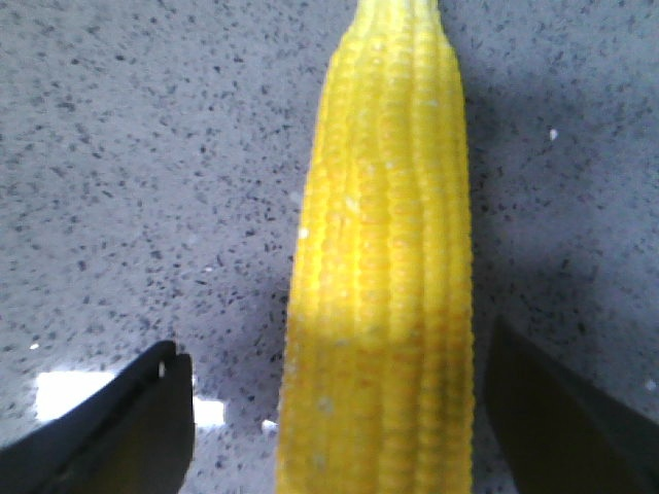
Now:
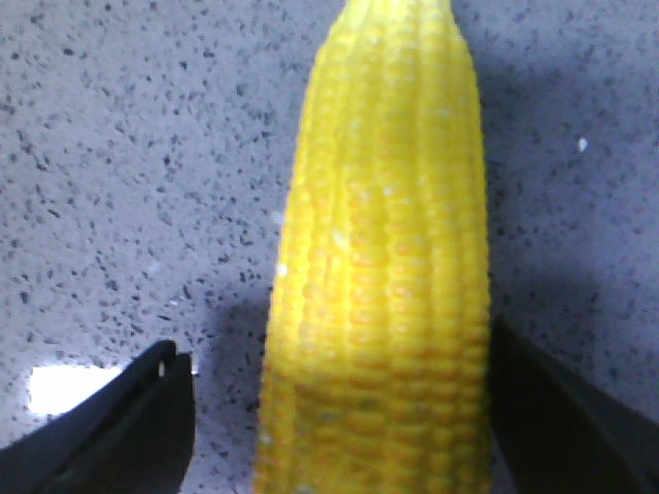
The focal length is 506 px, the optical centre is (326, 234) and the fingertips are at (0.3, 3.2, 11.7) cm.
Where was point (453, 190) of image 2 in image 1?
[441, 165]
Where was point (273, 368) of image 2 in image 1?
[297, 311]
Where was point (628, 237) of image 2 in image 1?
[593, 212]
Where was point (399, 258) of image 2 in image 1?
[398, 218]
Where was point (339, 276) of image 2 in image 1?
[350, 233]
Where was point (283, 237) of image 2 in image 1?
[304, 206]
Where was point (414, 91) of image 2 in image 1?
[410, 86]
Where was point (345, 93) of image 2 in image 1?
[355, 88]
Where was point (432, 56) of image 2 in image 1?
[425, 58]
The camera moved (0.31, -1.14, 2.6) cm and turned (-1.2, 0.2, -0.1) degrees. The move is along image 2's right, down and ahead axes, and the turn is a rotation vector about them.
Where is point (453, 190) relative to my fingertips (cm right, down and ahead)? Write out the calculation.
Match in image 1: (441, 165)
Lens distortion: small
Without the rotation = (441, 165) rotated by (1.2, -0.2, 0.1) degrees = (440, 154)
Parallax in y = 154 - 190 = -36 px
Pixels from centre = 154 - 234 = -80 px
Depth = (focal length * move down - pixels from centre * move ahead) / parallax = (506 * (-1.14) - (-80) * 2.6) / (-36) = (-576.84 - (-208)) / (-36) = -368.84 / (-36) = 10.2 cm
Right of the camera = (x - centre x) * depth / focal length = (453 - 326) * 10.2 / 506 = 2.6 cm
Down from the camera = (y - centre y) * depth / focal length = (190 - 234) * 10.2 / 506 = -0.9 cm
From the fingertips = (right, down, depth) - fingertips = (2.6, -0.9, 10.2) - (0.3, 3.2, 11.7) = (2.3, -4.1, -1.5) cm
If I closed now, would that point be between the fingertips? no
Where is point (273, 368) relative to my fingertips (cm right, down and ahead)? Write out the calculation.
Match in image 1: (297, 311)
Lens distortion: small
Without the rotation = (297, 311) rotated by (1.2, -0.2, 0.1) degrees = (295, 300)
Parallax in y = 300 - 368 = -68 px
Pixels from centre = 300 - 234 = 66 px
Depth = (focal length * move down - pixels from centre * move ahead) / parallax = (506 * (-1.14) - 66 * 2.6) / (-68) = (-576.84 - 171.6) / (-68) = -748.44 / (-68) = 11.0 cm
Right of the camera = (x - centre x) * depth / focal length = (273 - 326) * 11.0 / 506 = -1.2 cm
Down from the camera = (y - centre y) * depth / focal length = (368 - 234) * 11.0 / 506 = 2.9 cm
From the fingertips = (right, down, depth) - fingertips = (-1.2, 2.9, 11.0) - (0.3, 3.2, 11.7) = (-1.5, -0.3, -0.7) cm
If I closed now, would that point be between the fingertips? yes
